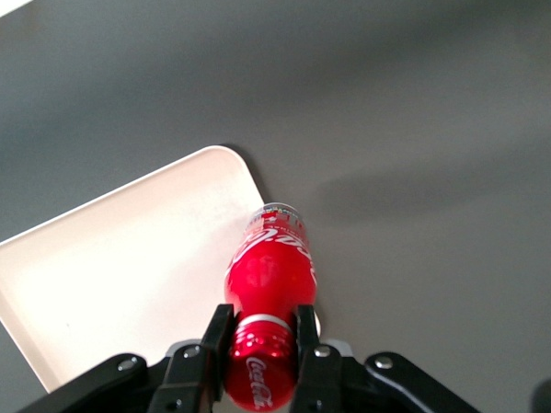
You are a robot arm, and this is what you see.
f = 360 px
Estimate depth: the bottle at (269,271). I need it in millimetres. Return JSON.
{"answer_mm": 160}
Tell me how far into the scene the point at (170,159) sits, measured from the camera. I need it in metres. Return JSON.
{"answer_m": 0.384}
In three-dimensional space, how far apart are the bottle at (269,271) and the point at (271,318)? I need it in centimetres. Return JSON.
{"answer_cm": 2.9}
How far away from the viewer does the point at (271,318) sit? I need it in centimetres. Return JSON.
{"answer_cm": 13.3}
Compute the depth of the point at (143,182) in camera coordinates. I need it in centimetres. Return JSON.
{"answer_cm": 39.2}
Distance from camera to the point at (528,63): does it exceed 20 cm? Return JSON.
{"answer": true}
